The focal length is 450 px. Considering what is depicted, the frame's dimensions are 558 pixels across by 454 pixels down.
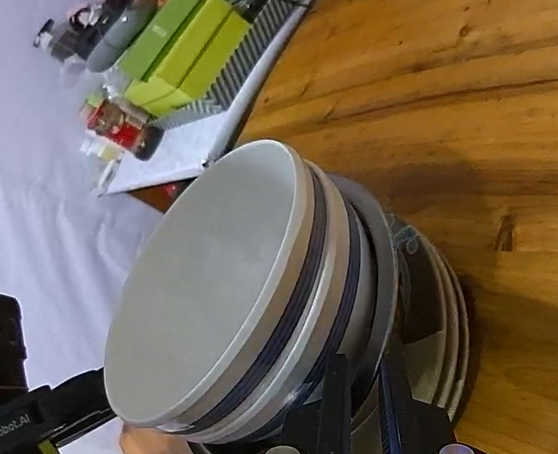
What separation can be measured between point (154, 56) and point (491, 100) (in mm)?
497

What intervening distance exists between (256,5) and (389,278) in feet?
1.93

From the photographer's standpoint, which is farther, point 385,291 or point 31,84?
point 31,84

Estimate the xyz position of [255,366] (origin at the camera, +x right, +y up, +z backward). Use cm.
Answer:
(-0.7, -3.8, -11.8)

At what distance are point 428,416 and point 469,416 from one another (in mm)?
93

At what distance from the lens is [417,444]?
0.08 metres

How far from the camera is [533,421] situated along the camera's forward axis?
5.33 inches

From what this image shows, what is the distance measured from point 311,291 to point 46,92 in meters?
1.18

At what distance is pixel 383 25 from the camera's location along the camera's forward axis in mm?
363

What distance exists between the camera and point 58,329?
3.656 ft

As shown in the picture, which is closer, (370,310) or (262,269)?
(370,310)

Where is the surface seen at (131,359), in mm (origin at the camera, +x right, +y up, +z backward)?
(-60, -51, -165)

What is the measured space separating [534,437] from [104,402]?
184mm

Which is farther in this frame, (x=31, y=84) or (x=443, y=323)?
(x=31, y=84)

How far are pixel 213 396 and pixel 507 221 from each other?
14.9 cm

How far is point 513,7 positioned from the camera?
0.24 metres

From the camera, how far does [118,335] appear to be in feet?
0.57

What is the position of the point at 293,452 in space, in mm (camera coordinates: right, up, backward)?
(2, -43, -78)

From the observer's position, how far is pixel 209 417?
125 millimetres

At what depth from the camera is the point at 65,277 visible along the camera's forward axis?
1120 mm

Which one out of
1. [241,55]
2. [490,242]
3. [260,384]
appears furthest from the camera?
[241,55]

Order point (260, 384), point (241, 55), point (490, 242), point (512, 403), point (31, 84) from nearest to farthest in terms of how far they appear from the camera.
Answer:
point (260, 384) < point (512, 403) < point (490, 242) < point (241, 55) < point (31, 84)

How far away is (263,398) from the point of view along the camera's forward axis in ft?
0.40
